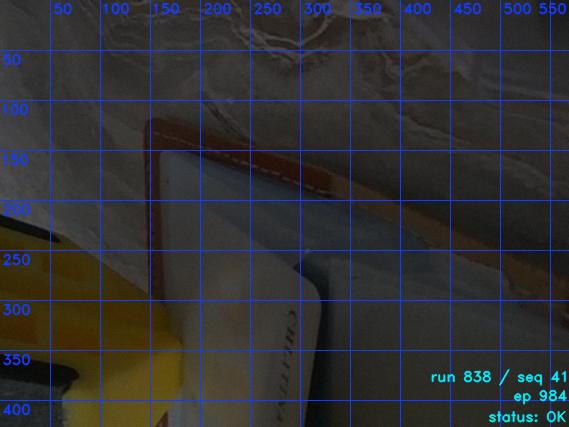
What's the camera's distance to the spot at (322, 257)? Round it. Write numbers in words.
Nine centimetres
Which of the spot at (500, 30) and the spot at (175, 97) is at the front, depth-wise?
The spot at (500, 30)
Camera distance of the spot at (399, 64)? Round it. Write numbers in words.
Nine centimetres
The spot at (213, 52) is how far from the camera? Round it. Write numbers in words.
Twelve centimetres
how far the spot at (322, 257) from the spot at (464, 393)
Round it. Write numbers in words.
Three centimetres
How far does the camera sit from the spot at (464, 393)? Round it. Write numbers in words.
Eight centimetres
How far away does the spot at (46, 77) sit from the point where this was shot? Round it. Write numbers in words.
Sixteen centimetres
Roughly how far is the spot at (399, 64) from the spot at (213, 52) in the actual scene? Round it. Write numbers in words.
Four centimetres
